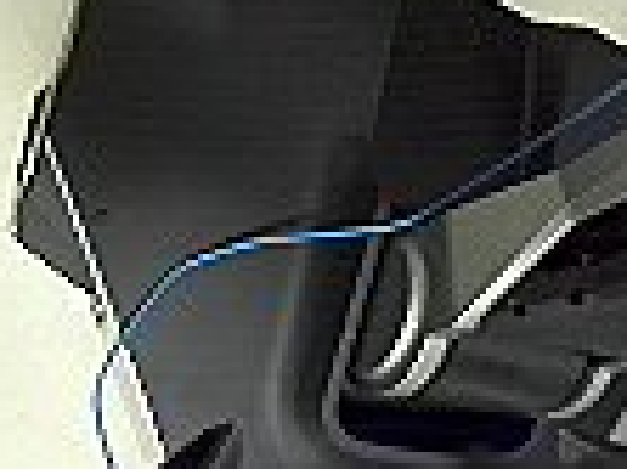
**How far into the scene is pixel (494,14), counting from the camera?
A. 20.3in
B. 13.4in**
A

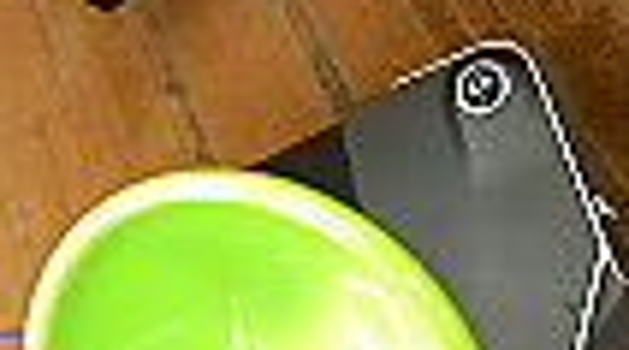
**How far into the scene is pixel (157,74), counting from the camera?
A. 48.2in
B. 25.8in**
A

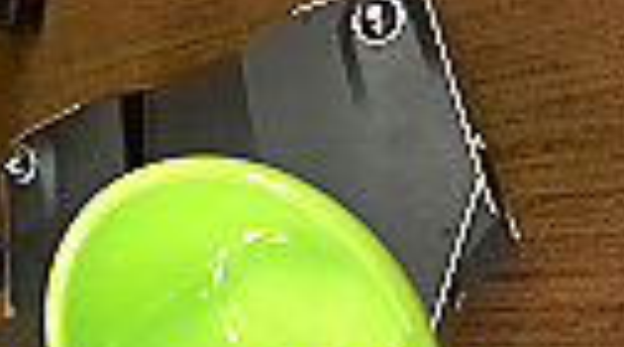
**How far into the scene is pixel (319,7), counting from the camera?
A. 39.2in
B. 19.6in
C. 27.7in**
B

